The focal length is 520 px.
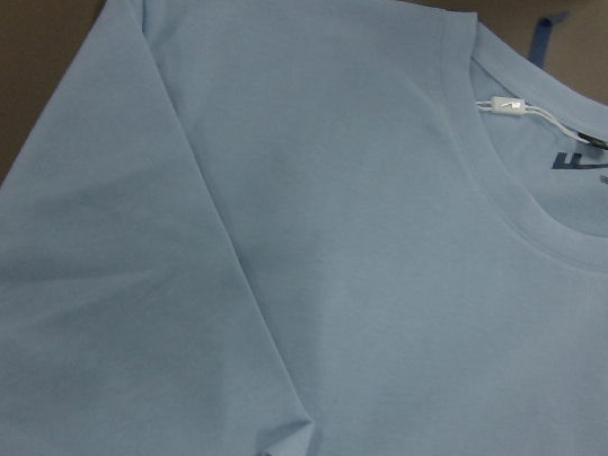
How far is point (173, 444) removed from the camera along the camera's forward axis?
0.188 meters

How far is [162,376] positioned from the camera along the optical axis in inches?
7.60

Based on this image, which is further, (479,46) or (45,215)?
(479,46)

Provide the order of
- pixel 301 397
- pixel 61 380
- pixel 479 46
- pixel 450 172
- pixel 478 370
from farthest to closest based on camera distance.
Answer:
pixel 479 46 > pixel 450 172 > pixel 478 370 > pixel 301 397 > pixel 61 380

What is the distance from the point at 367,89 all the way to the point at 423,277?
91 mm

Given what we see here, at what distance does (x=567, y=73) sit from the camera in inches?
11.21

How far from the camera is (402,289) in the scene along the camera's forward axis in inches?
8.95

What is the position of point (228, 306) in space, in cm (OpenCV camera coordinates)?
(-2.9, 3.1, 20.5)

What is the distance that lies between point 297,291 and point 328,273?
0.016 meters

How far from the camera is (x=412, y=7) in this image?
26.5 centimetres

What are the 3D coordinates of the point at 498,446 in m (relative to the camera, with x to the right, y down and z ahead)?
(0.083, 0.094, 0.222)

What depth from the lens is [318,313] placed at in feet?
0.704

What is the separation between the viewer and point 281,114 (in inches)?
9.13

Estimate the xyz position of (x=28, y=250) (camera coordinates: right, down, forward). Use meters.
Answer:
(-0.099, 0.008, 0.191)

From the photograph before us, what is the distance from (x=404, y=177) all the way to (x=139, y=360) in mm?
137

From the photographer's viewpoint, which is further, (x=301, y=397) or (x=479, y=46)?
(x=479, y=46)

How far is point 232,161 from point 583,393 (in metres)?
0.192

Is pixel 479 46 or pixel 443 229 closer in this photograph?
pixel 443 229

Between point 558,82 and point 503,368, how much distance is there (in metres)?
0.157

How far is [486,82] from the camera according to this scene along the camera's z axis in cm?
26.8

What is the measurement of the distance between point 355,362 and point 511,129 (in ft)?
0.474

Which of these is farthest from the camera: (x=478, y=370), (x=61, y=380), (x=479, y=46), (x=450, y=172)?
(x=479, y=46)

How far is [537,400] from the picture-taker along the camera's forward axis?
232 mm
